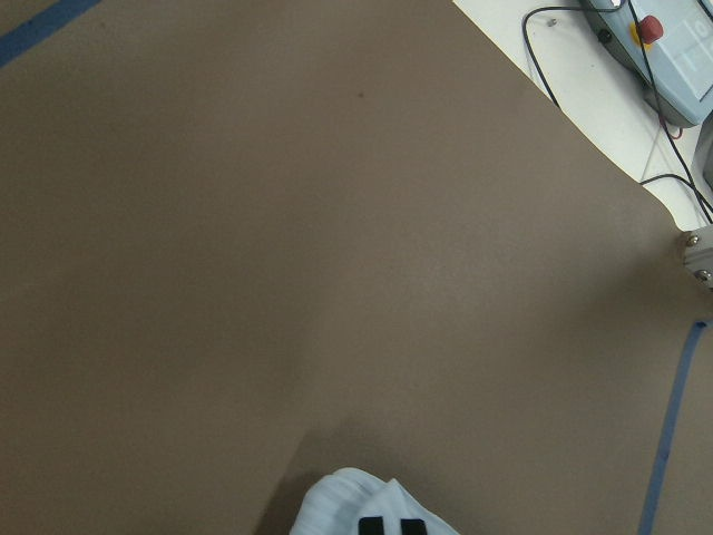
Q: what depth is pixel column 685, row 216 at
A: Looks like 0.585 meters.
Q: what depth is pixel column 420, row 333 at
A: Looks like 0.262 meters.
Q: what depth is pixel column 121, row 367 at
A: Looks like 0.198 meters.
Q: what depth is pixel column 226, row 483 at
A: Looks like 0.202 meters.
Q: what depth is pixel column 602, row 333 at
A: Looks like 0.322 meters.
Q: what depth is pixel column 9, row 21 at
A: Looks like 0.213 meters.
